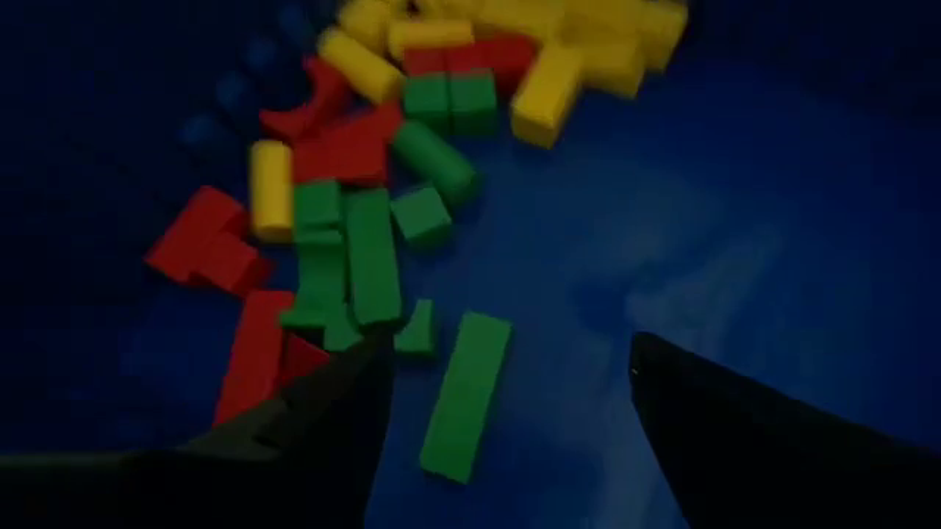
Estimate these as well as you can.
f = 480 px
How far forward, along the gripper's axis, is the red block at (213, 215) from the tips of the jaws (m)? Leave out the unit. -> 0.201
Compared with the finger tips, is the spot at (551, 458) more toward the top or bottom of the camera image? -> bottom
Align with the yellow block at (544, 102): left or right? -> right
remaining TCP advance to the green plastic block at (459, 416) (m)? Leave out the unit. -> 0.125
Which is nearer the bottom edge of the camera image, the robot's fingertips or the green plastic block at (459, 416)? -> the green plastic block at (459, 416)
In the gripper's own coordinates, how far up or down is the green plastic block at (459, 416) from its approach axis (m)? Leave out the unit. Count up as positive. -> -0.113
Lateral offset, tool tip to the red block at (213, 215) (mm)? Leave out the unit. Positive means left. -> 179
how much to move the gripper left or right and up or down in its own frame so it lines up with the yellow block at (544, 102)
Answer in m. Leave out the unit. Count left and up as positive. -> -0.035, 0.052
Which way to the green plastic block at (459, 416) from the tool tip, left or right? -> left
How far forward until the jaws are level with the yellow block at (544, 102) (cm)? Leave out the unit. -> 23.4
